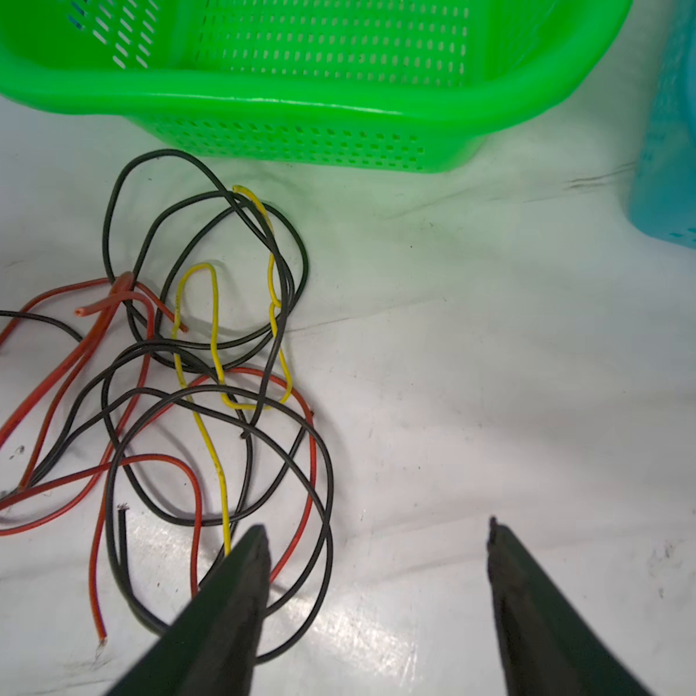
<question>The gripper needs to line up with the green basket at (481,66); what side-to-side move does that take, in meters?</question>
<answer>0.058 meters to the right to line up with the green basket at (481,66).</answer>
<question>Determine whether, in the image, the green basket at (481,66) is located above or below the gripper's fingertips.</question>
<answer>The green basket at (481,66) appears above the gripper's fingertips in the image.</answer>
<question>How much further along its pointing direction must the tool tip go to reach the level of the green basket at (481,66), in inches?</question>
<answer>Roughly 8.0 inches ahead of the tips.</answer>
